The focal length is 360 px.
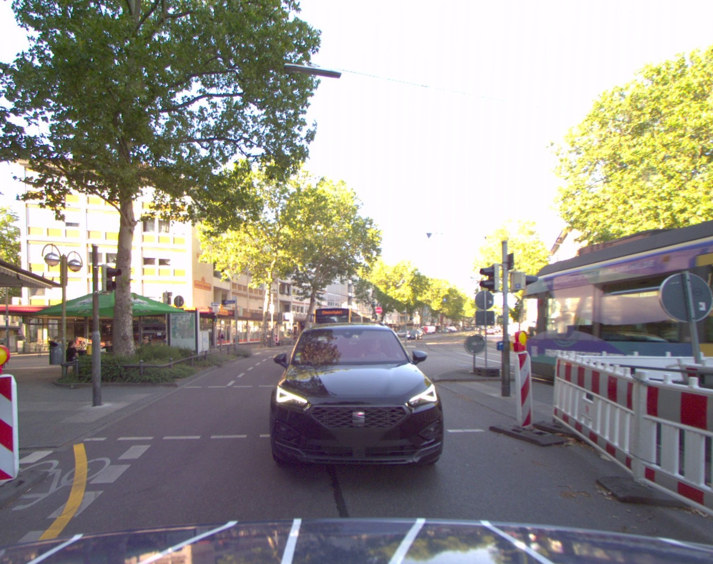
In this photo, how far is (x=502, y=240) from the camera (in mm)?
61386

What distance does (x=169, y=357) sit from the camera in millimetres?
10950

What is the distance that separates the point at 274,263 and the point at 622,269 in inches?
1004

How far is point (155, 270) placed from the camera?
29368 mm

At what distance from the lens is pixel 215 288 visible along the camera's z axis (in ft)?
125

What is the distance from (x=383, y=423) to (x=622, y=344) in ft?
23.3

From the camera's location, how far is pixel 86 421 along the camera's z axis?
588cm

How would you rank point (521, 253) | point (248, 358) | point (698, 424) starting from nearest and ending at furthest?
1. point (698, 424)
2. point (248, 358)
3. point (521, 253)

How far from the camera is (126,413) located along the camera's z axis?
6548mm

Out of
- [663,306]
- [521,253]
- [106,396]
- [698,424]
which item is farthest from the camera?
[521,253]

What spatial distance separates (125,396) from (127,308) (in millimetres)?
3675

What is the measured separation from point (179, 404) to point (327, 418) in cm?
596

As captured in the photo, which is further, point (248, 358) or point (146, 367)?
point (248, 358)

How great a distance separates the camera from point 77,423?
5733 mm

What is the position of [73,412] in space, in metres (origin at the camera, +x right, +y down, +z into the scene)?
(-5.96, 2.67, 6.53)

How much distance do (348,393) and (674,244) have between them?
23.6ft

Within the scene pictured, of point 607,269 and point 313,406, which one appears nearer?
point 313,406

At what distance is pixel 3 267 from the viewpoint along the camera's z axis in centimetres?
978

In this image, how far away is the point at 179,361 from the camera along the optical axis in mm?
11345

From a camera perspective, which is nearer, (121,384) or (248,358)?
(121,384)

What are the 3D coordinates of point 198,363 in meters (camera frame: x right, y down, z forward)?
(-6.57, 3.27, 13.88)

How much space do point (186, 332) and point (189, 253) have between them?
1774cm

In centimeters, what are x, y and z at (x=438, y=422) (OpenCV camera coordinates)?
(77, 137, 357)
